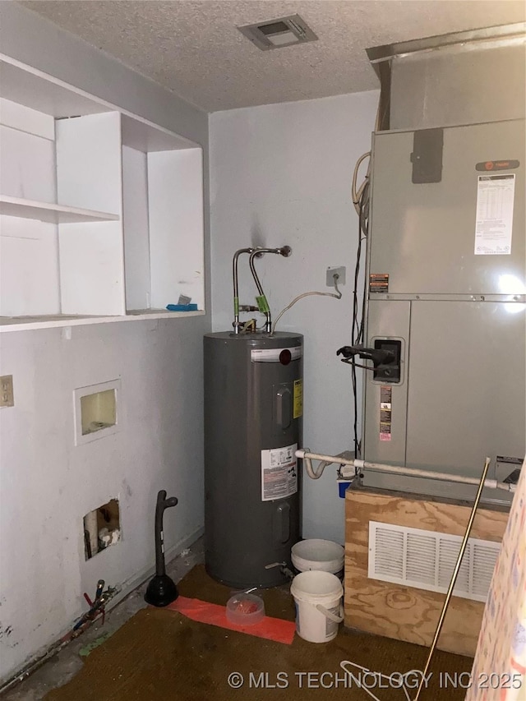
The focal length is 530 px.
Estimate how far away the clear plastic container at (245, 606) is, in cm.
221.9
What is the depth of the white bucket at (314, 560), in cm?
241.4
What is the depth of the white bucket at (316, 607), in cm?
204.5
